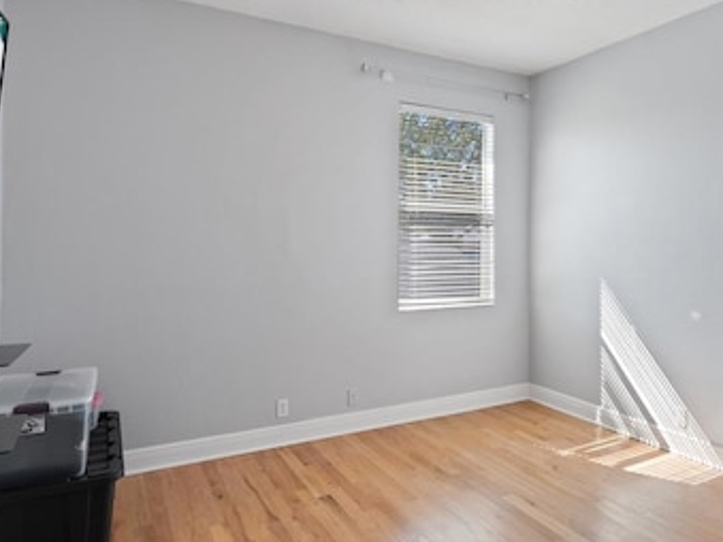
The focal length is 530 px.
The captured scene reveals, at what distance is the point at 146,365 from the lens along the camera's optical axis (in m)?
3.44

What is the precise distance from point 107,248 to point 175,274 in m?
0.40

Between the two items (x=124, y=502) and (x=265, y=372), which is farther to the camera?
(x=265, y=372)

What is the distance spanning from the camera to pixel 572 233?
13.8 ft

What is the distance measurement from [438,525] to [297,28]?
10.8 ft

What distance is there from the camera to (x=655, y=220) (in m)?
3.48

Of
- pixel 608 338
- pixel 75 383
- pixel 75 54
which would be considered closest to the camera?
pixel 75 383

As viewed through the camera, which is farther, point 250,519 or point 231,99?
point 231,99

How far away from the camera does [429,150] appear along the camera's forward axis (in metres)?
4.25

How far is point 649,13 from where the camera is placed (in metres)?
3.22

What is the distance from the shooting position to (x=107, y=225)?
11.0ft

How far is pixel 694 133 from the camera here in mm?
3186

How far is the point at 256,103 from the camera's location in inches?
144

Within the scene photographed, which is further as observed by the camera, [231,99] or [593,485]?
[231,99]

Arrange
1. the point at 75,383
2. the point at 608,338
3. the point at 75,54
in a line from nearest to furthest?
the point at 75,383
the point at 75,54
the point at 608,338

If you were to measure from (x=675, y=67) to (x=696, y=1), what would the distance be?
0.43 m

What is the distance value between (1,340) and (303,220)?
5.97 feet

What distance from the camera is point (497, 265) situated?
15.0ft

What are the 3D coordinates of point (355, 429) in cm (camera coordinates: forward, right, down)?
(399, -1, 117)

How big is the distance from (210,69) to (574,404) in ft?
12.1

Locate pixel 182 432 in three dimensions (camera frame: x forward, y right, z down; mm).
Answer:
(3523, -1082, 1002)

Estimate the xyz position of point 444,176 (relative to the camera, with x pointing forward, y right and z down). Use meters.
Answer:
(4.33, 0.72, -0.80)

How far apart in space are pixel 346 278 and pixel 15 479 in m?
2.20
